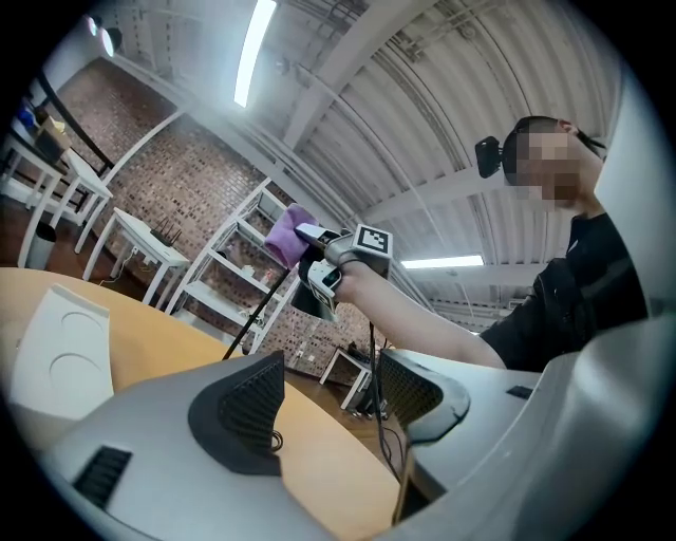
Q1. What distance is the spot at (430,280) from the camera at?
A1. 3.16 metres, roughly.

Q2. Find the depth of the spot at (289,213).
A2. It's roughly 0.31 metres from the lens.

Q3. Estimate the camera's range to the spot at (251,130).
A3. The camera is 1.61 metres from the spot at (251,130).

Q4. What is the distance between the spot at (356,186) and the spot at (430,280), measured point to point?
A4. 2.47 metres

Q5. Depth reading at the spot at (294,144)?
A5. The spot at (294,144) sits about 1.67 metres away.

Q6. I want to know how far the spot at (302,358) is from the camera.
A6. 2.31 metres from the camera.

